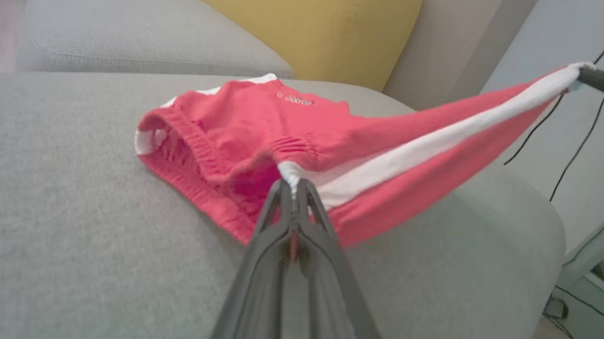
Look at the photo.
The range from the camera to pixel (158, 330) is five inches.
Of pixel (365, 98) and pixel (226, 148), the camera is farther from pixel (365, 98).
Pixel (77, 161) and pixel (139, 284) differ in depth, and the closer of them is pixel (139, 284).
